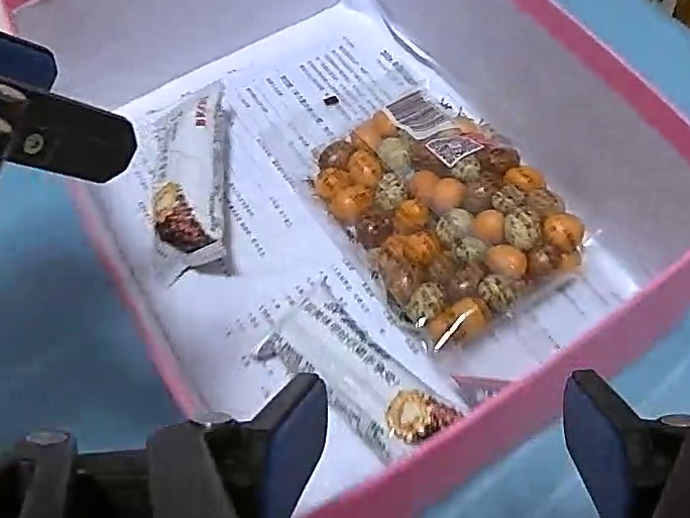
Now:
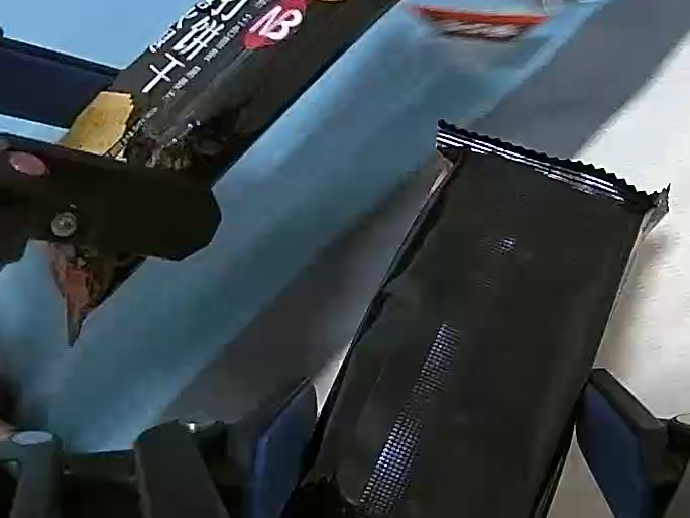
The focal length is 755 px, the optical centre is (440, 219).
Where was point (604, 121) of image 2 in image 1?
out of view
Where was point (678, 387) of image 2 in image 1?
out of view
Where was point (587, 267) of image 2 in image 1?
out of view
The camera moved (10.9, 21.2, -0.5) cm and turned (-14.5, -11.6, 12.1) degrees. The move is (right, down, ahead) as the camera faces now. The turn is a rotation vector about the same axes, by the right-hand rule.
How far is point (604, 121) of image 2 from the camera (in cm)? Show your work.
Same point in image 1: out of view, so can't triangulate
Depth ≈ 23.2 cm
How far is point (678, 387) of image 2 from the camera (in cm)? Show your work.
Same point in image 1: out of view, so can't triangulate
Depth ≈ 19.7 cm
